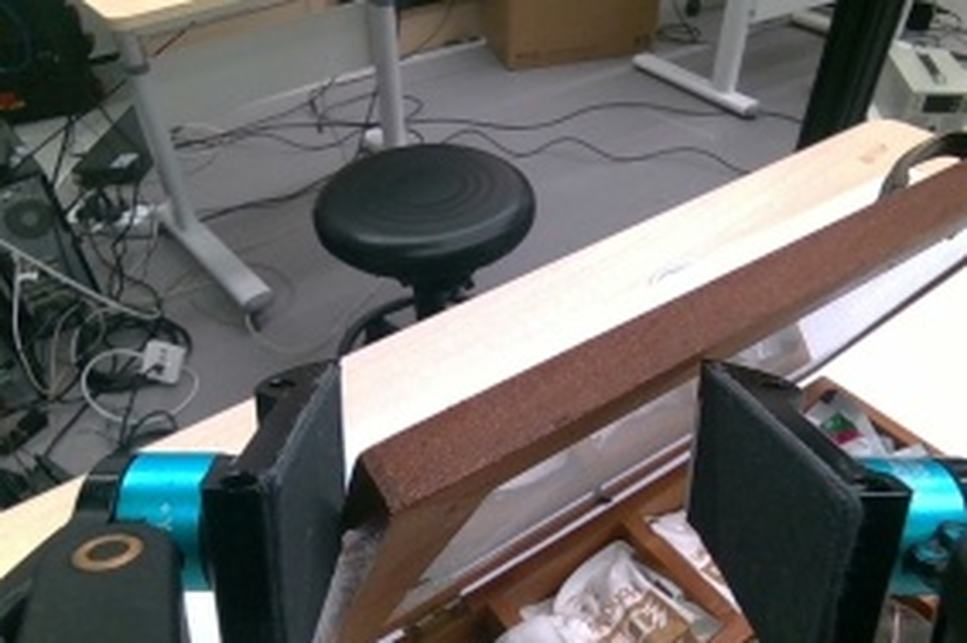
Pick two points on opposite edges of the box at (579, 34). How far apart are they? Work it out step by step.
Physical span ≈ 56.3 cm
Endpoints: (486, 34), (650, 34)
Span in pixels = 650 - 486 = 164 px
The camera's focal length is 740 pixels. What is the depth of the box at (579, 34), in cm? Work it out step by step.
Depth = focal length · physical span / span in pixels = 740 · 56.3 / 164 = 254.0 cm
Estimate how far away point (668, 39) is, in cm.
264.5
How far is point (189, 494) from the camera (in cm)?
8.2
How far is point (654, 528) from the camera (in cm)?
29.1
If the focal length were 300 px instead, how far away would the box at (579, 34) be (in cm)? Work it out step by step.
Depth = focal length · physical span / span in pixels = 300 · 56.3 / 164 = 103.0 cm
